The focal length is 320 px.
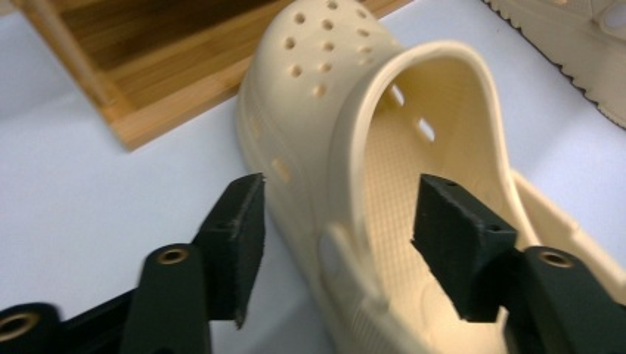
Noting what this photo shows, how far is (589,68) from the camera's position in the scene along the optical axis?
0.847 ft

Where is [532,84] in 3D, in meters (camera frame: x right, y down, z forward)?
(0.186, -0.079, 0.270)

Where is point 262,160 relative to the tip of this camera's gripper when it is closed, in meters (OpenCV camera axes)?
(-0.038, -0.017, 0.064)

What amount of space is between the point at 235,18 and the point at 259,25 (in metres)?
0.023

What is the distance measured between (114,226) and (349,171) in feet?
0.491

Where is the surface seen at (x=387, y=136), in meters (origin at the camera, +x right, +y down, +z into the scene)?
(0.047, -0.026, 0.204)

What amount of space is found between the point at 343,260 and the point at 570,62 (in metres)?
0.292

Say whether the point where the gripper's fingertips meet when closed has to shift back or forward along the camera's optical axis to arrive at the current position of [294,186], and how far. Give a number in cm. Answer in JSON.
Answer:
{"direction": "forward", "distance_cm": 4.4}

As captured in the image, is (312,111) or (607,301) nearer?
(607,301)

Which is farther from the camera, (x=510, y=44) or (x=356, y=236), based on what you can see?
(x=510, y=44)

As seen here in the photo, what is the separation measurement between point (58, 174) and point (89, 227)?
0.045 metres

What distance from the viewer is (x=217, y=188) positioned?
19.8 centimetres

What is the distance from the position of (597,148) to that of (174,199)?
0.300m

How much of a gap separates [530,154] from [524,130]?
22 mm

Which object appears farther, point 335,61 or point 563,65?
point 563,65

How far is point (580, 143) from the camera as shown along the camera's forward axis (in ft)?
0.783

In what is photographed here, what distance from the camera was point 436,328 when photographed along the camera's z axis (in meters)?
0.160

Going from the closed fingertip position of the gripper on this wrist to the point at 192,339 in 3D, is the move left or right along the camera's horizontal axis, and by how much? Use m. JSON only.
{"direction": "left", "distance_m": 0.028}

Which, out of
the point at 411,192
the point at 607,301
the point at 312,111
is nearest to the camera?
the point at 607,301

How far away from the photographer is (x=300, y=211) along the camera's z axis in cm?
15.6

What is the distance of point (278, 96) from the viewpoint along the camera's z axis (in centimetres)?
16.5

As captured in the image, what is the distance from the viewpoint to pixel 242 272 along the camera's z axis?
0.243ft

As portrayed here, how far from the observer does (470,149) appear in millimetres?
165

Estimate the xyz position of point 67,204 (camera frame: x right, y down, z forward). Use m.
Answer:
(-0.144, 0.016, 0.186)

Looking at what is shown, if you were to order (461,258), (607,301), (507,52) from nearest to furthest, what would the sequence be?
(607,301) < (461,258) < (507,52)

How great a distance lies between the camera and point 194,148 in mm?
211

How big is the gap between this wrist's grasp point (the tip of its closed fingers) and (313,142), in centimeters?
4.4
